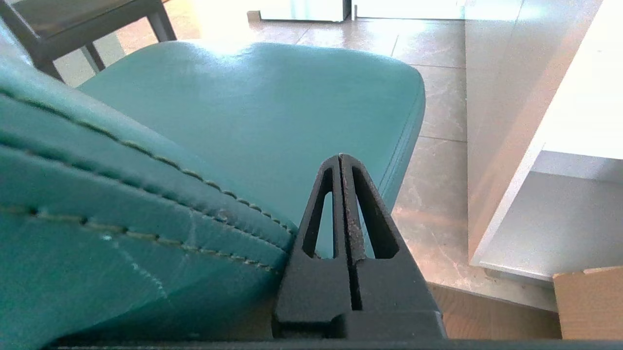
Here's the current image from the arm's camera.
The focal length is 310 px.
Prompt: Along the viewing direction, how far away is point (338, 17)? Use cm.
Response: approx. 211.8 cm

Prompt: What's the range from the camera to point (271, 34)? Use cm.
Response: approx. 213.7 cm

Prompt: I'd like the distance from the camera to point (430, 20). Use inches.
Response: approx. 77.9 in

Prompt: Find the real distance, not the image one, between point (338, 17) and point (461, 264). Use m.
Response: approx. 1.870 m

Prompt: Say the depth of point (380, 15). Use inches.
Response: approx. 81.0 in

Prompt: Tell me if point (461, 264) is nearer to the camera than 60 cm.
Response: no

